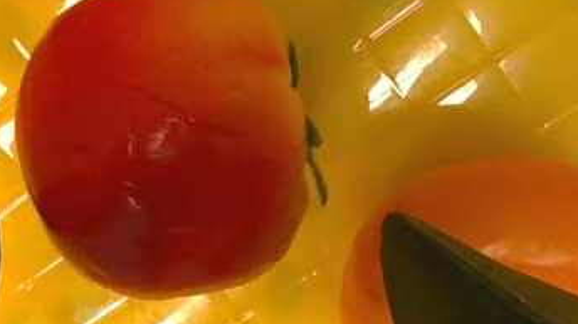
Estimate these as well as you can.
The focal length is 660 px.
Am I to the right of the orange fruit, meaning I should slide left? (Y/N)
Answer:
N.
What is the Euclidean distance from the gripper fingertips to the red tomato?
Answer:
Approximately 2.7cm.
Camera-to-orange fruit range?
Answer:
Approximately 15.0cm.
